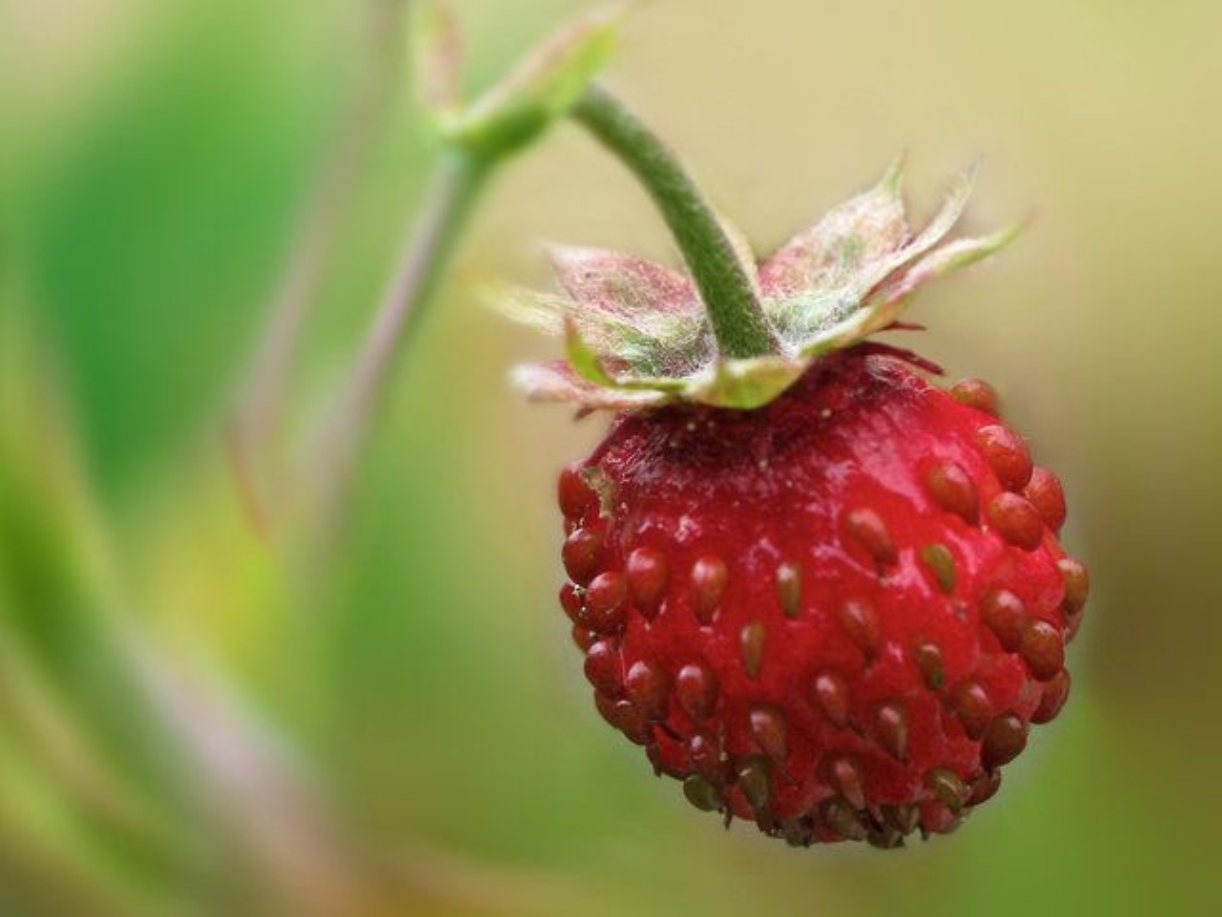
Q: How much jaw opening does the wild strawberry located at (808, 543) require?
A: ~1.1 cm
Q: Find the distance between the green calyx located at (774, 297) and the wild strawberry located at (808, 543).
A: ~0.6 cm
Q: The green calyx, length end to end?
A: ~1.2 cm
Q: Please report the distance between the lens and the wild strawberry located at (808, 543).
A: ~5.8 cm
